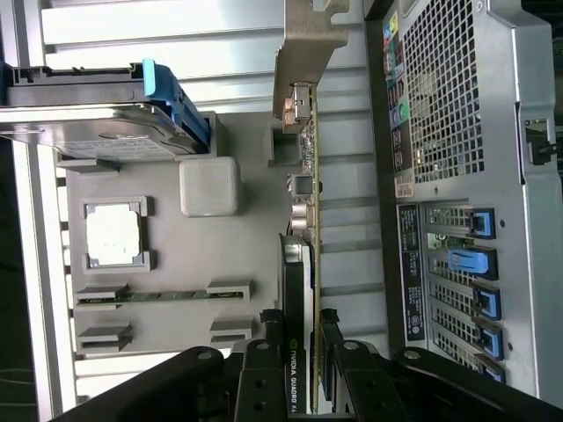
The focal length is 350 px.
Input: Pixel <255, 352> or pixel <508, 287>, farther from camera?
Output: pixel <508, 287>
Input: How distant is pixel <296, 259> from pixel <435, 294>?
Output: 7.4 in
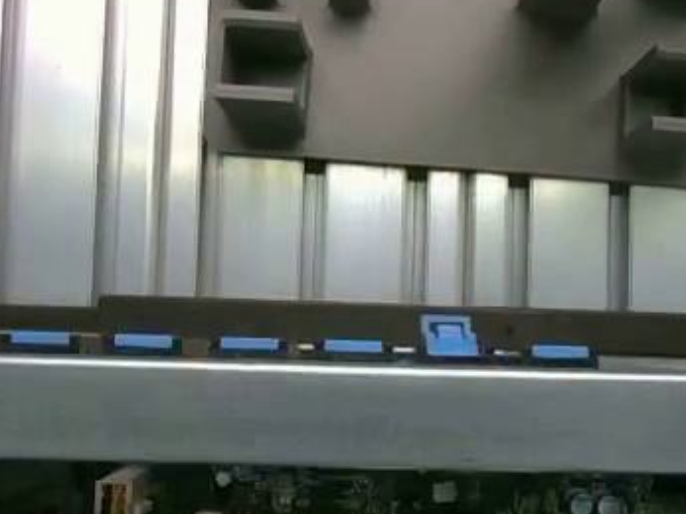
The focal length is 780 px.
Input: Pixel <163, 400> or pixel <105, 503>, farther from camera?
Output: pixel <105, 503>
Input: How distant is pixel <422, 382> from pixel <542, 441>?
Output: 0.9 in
